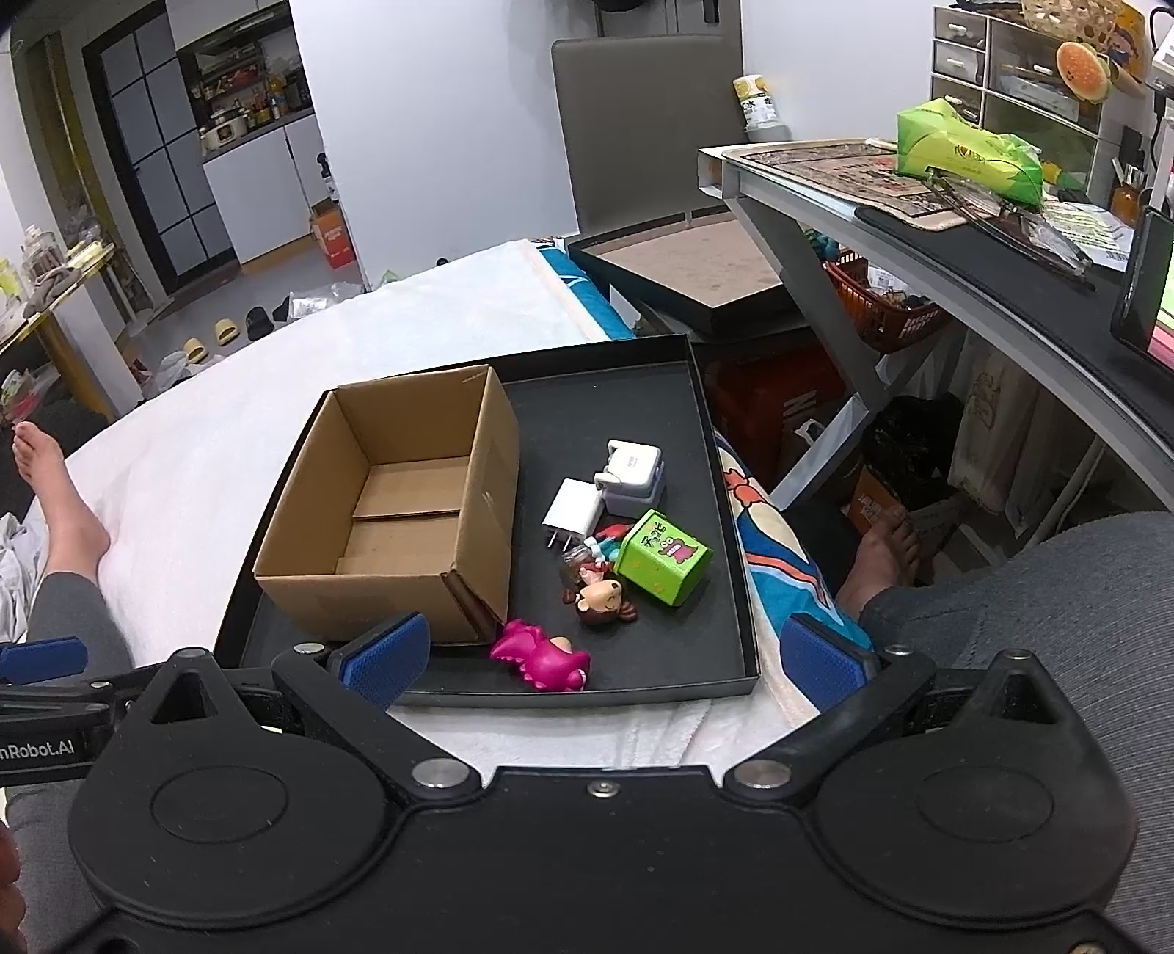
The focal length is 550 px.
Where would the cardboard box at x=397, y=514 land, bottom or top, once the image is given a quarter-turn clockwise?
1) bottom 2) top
2) top

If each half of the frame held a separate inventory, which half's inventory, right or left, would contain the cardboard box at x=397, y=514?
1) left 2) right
1) left

